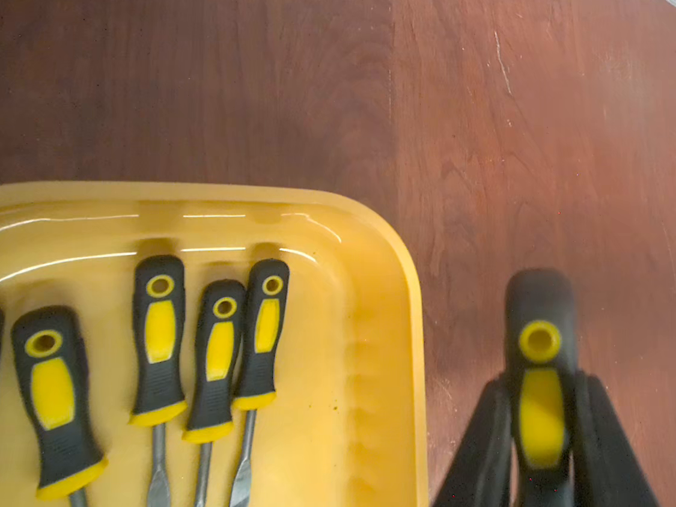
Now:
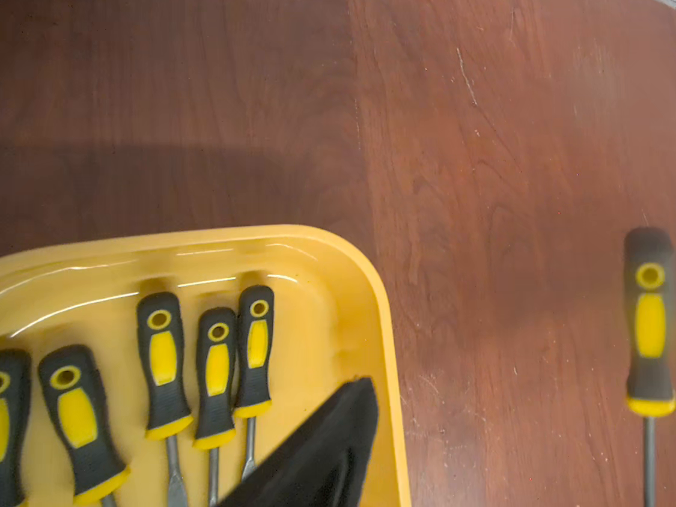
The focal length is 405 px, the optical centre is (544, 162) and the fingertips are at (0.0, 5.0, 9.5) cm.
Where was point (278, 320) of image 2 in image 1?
[291, 301]
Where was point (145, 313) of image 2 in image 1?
[144, 277]
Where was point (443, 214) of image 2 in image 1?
[470, 205]
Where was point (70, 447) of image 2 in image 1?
[40, 428]
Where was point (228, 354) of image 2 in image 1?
[233, 334]
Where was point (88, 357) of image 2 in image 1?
[73, 321]
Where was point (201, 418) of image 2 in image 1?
[196, 406]
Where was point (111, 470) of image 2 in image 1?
[85, 459]
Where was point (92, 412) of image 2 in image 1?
[71, 389]
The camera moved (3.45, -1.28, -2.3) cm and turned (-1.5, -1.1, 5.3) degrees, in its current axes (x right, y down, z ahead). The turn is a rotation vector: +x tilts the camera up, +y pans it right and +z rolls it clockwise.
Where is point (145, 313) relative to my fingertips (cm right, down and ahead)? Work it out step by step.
Same point in image 1: (144, 277)
Lens distortion: small
With the camera's turn undone = (144, 277) rotated by (1.5, 1.1, -5.3) degrees = (174, 299)
Disparity in x = 174 - 145 = 29 px
Pixels from centre = 174 - 544 = -370 px
Depth = (focal length × move right - pixels from centre × move ahead) / disparity = (405 × 3.45 - (-370) × (-2.3)) / 29 = (1397.25 - 851) / 29 = 546.25 / 29 = 18.8 cm
Right of the camera ≈ -18.6 cm
Down from the camera ≈ 6.6 cm
From the fingertips = (right, down, depth) - fingertips = (-18.6, 6.6, 18.8) - (0.0, 5.0, 9.5) = (-18.6, 1.6, 9.3) cm
Is that point where the fingertips would close? no
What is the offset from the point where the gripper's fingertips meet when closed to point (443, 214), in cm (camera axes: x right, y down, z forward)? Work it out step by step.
Same point in image 1: (470, 205)
Lens distortion: small
With the camera's turn undone = (470, 205) rotated by (1.5, 1.1, -5.3) degrees = (482, 200)
Disparity in x = 482 - 443 = 39 px
Pixels from centre = 482 - 544 = -62 px
Depth = (focal length × move right - pixels from centre × move ahead) / disparity = (405 × 3.45 - (-62) × (-2.3)) / 39 = (1397.25 - 142.6) / 39 = 1254.65 / 39 = 32.2 cm
Right of the camera ≈ -8.0 cm
Down from the camera ≈ 3.9 cm
From the fingertips = (right, down, depth) - fingertips = (-8.0, 3.9, 32.2) - (0.0, 5.0, 9.5) = (-8.0, -1.1, 22.7) cm
Is that point where the fingertips would close? no
